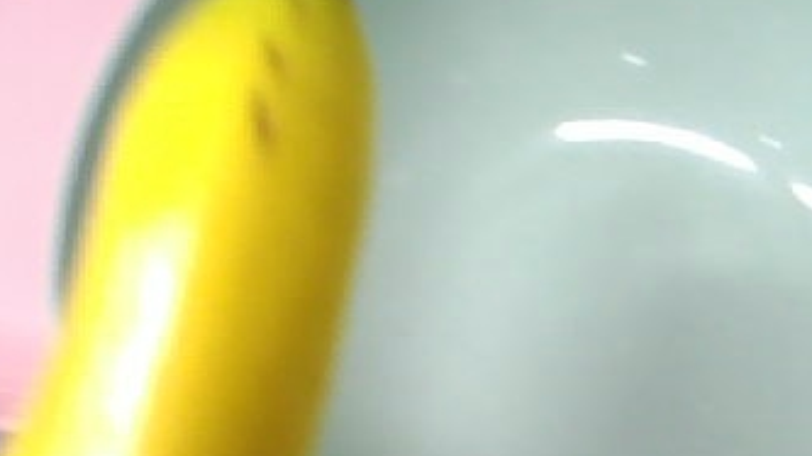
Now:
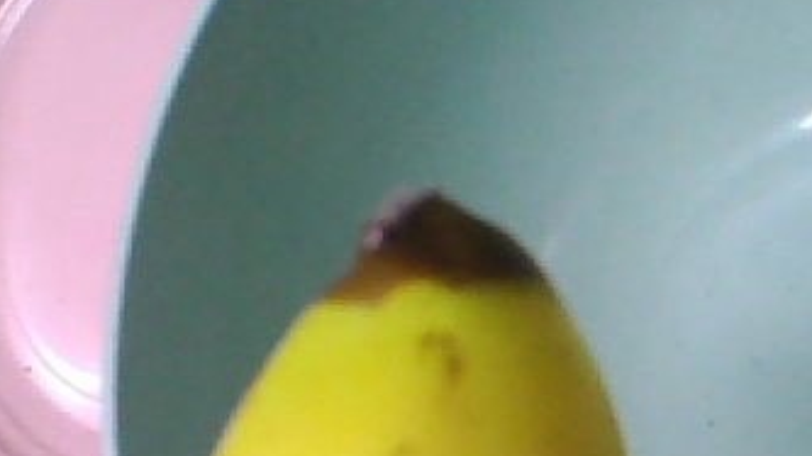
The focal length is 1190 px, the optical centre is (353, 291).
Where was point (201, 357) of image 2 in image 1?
hidden
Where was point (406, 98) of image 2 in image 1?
hidden
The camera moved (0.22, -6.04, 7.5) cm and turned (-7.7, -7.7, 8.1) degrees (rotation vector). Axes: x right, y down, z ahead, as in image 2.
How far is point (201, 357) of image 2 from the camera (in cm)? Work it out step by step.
Match in image 1: hidden, so can't triangulate
Estimated depth ≈ 20.7 cm
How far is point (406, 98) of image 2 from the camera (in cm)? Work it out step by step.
Match in image 1: hidden, so can't triangulate
Estimated depth ≈ 21.8 cm
